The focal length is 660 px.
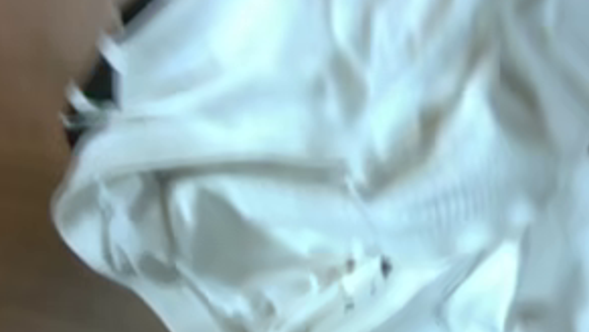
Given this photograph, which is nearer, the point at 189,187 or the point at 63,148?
the point at 189,187

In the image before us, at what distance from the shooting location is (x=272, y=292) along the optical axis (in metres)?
0.267

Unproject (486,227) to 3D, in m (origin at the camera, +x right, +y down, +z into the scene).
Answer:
(0.061, 0.020, 0.202)

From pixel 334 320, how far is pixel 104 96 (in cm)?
12.2

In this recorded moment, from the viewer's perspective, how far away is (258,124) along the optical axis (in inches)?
8.49

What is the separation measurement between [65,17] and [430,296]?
0.769 feet

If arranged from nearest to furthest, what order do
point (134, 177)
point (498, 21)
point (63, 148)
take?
point (498, 21) → point (134, 177) → point (63, 148)

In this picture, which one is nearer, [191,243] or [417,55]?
[417,55]

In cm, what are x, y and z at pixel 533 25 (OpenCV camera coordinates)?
(7.0, -4.1, 18.7)

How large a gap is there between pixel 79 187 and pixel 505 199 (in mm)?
149

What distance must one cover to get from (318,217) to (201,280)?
64mm

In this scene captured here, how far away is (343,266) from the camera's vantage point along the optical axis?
0.254m

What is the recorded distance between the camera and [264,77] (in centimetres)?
21.0

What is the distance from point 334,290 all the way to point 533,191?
0.310 ft

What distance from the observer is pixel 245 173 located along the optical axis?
229mm

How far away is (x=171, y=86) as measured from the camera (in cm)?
22.7

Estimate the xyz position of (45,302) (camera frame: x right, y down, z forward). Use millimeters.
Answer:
(-135, 76, 373)

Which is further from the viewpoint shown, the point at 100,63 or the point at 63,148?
the point at 63,148

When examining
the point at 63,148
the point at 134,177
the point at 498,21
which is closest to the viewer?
the point at 498,21

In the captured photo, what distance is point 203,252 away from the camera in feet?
0.840

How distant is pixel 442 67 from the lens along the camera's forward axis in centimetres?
18.8

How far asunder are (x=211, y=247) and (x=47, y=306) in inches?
6.42

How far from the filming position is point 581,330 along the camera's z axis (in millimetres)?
226
